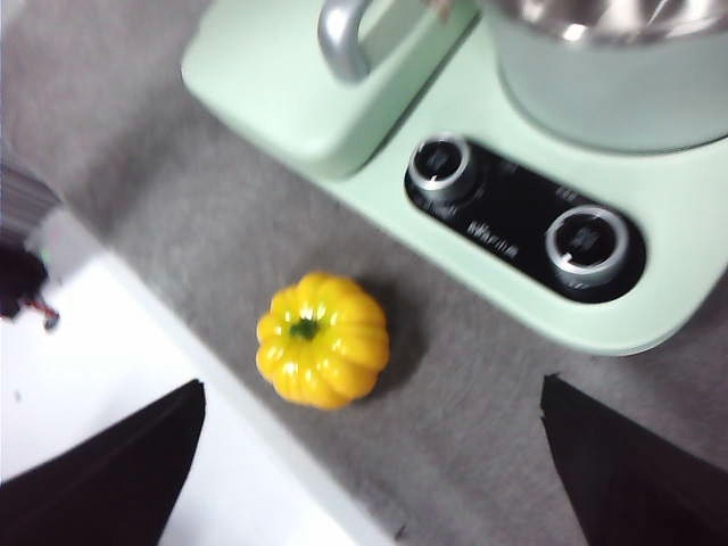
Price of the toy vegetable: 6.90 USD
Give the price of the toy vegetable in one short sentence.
The toy vegetable costs 6.90 USD.
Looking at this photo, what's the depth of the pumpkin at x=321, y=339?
Somewhere near 29.3 cm.
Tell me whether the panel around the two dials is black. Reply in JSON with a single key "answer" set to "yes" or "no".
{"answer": "yes"}
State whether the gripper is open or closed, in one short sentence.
The gripper is open.
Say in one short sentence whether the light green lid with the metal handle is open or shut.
The light green lid is shut.
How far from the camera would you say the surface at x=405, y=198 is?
Roughly 29.2 cm from the viewpoint.
